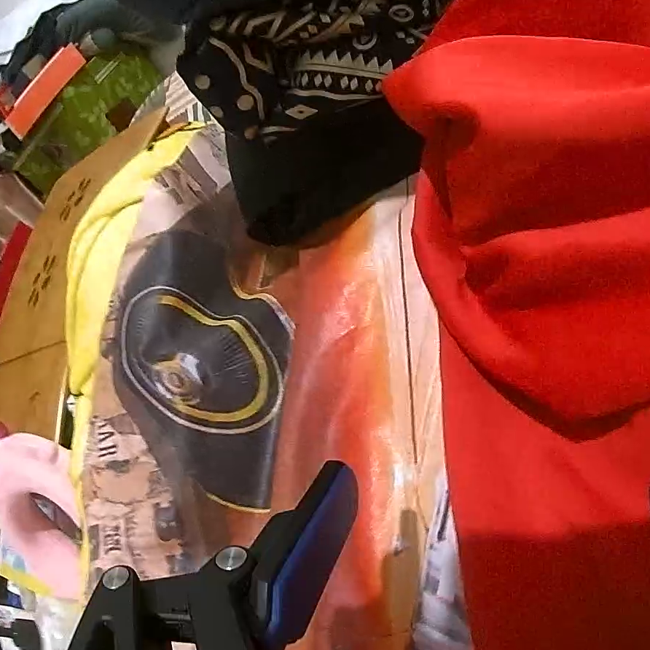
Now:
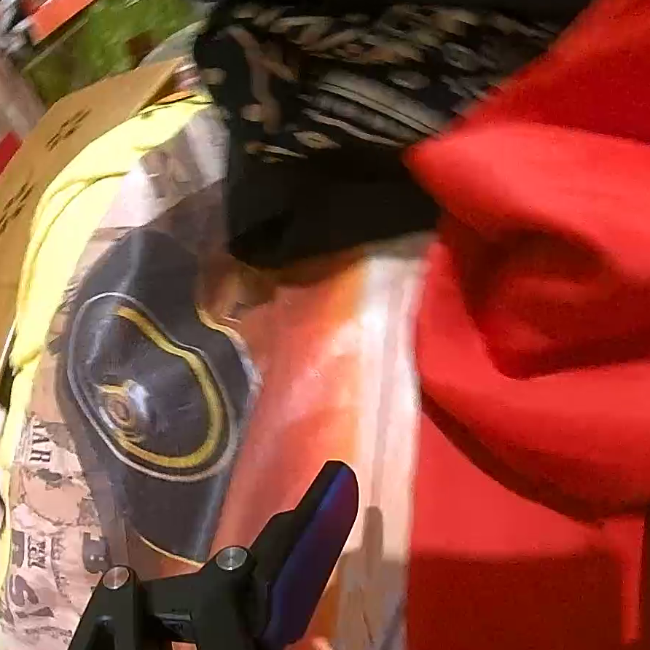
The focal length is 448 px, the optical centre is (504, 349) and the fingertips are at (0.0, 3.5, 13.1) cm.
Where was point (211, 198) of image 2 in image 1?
[226, 197]
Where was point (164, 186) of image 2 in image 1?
[181, 195]
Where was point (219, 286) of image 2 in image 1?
[248, 266]
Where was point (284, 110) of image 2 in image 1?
[268, 97]
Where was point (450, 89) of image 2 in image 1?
[405, 41]
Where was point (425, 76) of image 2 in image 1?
[378, 36]
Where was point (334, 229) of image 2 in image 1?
[338, 194]
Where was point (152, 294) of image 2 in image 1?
[189, 280]
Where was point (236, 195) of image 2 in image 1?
[247, 186]
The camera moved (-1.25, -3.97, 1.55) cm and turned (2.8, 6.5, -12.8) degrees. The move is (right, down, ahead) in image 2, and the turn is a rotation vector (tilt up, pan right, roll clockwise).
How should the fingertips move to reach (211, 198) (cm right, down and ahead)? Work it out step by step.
Match in image 1: (226, 197)
Lens distortion: too large to triangulate
Estimated depth ≈ 20.4 cm
Right of the camera ≈ -16.7 cm
Down from the camera ≈ -8.6 cm
From the fingertips = (right, down, depth) - fingertips = (-16.7, -8.6, 20.4) - (0.0, 3.5, 13.1) = (-16.7, -12.1, 7.3) cm
Between the fingers? no
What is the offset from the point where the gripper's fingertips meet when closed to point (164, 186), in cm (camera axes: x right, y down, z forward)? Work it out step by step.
Match in image 1: (181, 195)
Lens distortion: too large to triangulate
Estimated depth ≈ 17.1 cm
Right of the camera ≈ -17.7 cm
Down from the camera ≈ -8.5 cm
From the fingertips = (right, down, depth) - fingertips = (-17.7, -8.5, 17.1) - (0.0, 3.5, 13.1) = (-17.7, -12.0, 4.0) cm
Between the fingers? no
